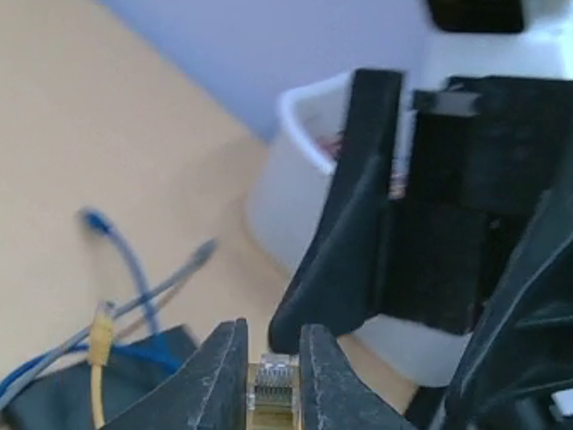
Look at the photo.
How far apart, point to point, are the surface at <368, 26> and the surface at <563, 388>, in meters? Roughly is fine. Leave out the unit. 0.65
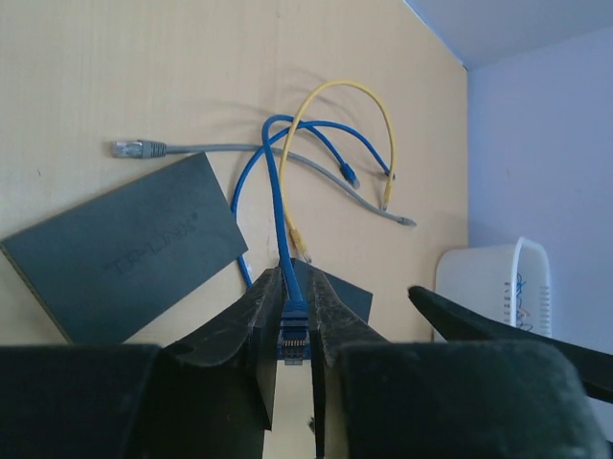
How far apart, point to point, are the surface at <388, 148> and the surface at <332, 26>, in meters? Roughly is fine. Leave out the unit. 0.20
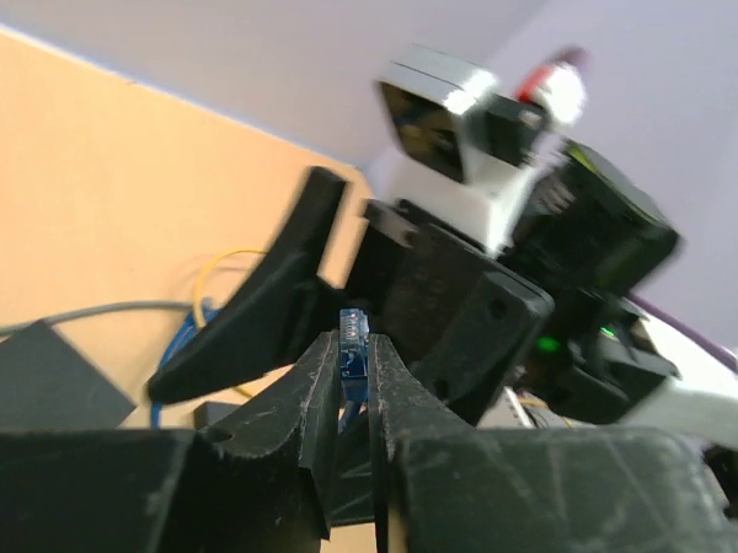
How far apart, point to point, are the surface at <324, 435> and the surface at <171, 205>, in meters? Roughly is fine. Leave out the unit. 0.50
